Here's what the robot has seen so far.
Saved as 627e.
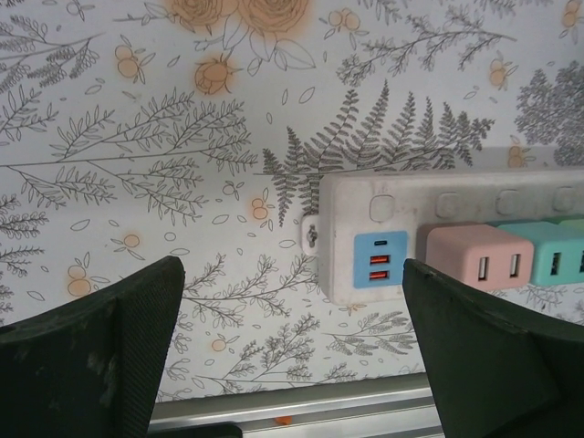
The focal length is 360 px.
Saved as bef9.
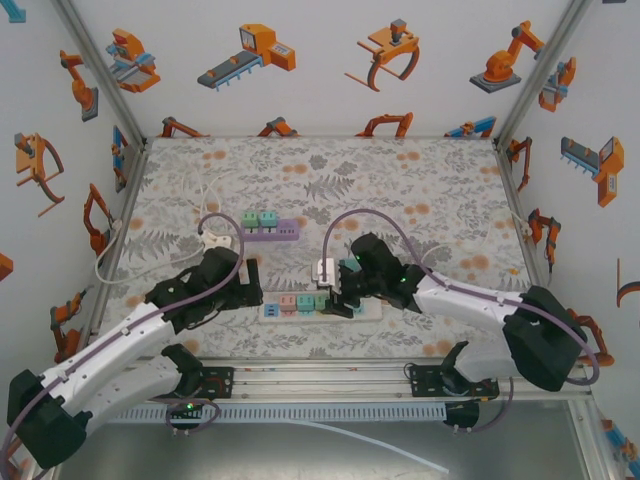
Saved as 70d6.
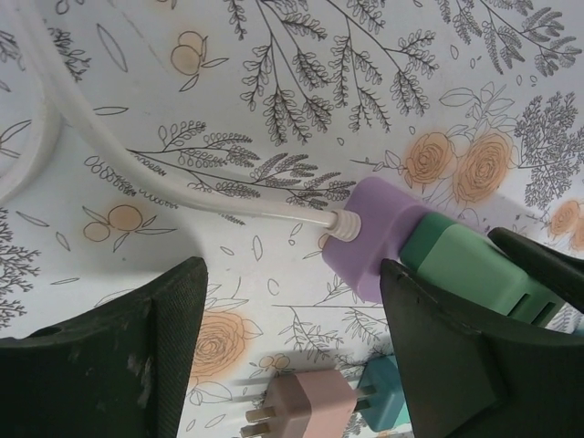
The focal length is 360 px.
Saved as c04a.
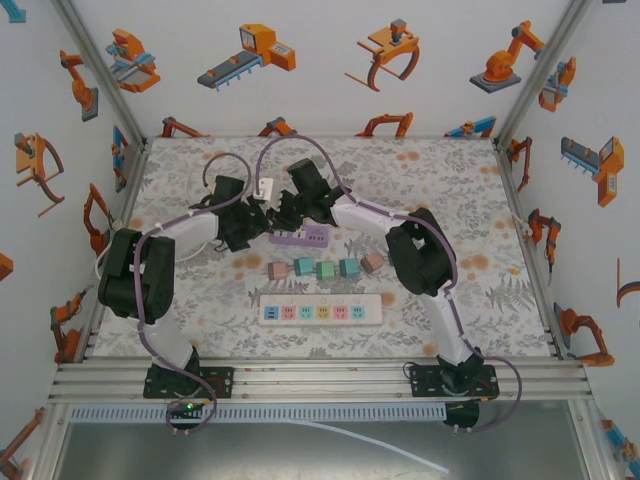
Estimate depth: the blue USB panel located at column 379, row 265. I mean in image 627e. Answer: Roughly 21.4 cm
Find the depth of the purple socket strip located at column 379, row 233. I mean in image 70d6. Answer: Roughly 14.9 cm
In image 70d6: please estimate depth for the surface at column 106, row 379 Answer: Roughly 6.9 cm
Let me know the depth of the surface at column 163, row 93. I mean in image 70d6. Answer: Roughly 11.9 cm
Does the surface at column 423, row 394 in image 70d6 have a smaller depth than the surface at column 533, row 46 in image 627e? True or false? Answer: True
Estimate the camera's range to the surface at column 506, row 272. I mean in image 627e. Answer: Roughly 17.6 cm
